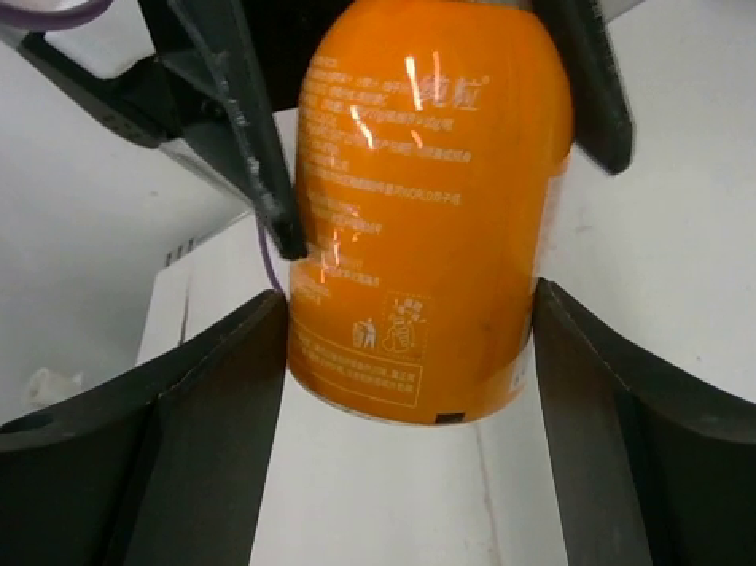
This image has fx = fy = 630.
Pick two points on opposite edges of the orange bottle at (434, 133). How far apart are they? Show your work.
True size ≈ 5.6 cm
Edge pixels: (300, 125), (570, 143)
Size in the image = √((570 − 300)² + (143 − 125)²) = 271 px
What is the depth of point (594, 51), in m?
0.142
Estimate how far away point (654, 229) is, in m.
0.607
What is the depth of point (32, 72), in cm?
81.4
